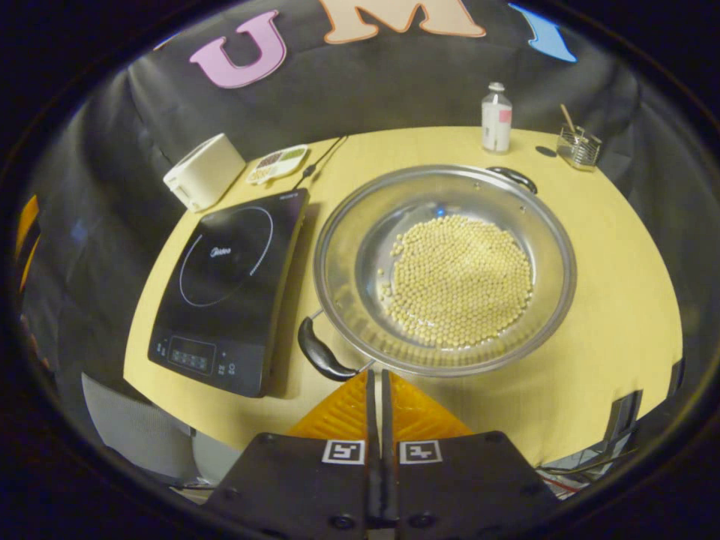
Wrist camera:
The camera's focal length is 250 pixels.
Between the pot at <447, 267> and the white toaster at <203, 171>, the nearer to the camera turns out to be the pot.
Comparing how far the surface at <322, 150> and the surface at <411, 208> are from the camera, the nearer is the surface at <411, 208>.
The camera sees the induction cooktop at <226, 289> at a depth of 11.6 in.
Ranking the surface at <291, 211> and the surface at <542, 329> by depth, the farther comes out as the surface at <291, 211>.
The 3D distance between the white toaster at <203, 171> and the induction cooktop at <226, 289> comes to 16.1 in.
